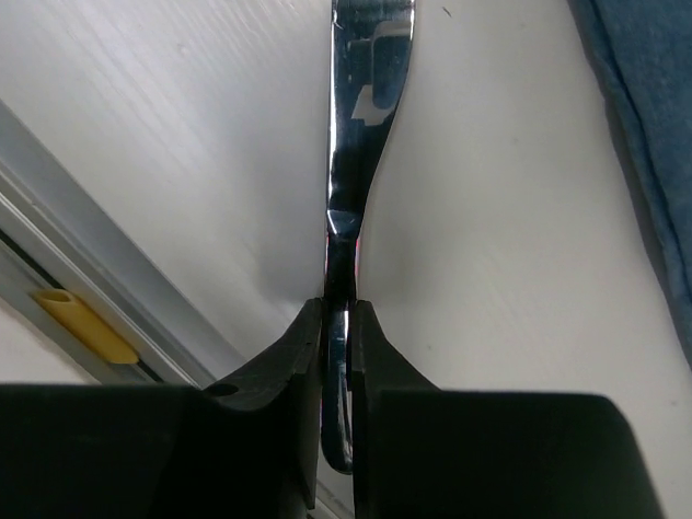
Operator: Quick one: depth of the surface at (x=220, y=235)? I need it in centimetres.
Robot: around 14.1 centimetres
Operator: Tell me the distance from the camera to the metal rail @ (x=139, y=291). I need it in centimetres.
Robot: around 14.9 centimetres
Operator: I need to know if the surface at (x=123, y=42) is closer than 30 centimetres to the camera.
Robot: yep
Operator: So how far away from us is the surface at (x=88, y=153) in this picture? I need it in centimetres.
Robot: around 12.9 centimetres
